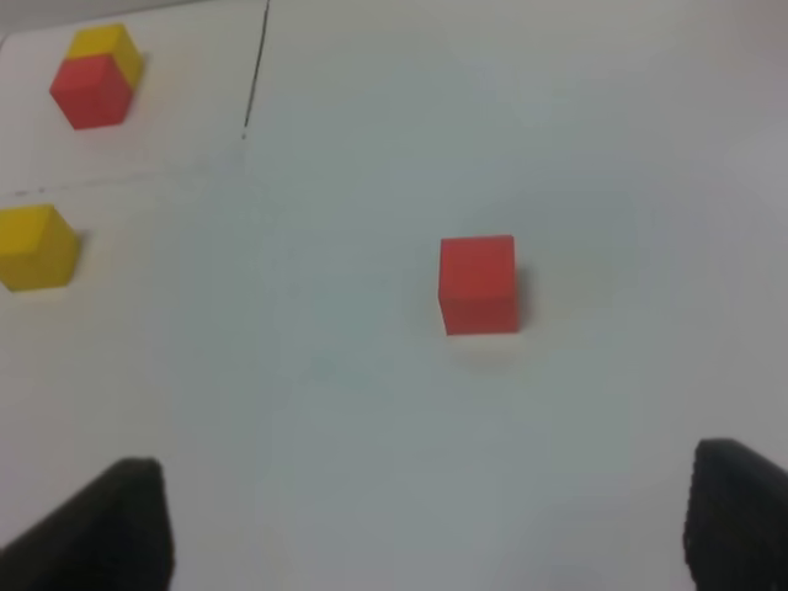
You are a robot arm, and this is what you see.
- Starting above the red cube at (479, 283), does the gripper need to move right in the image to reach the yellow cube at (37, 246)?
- no
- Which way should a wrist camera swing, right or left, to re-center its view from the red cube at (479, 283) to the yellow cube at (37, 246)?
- left
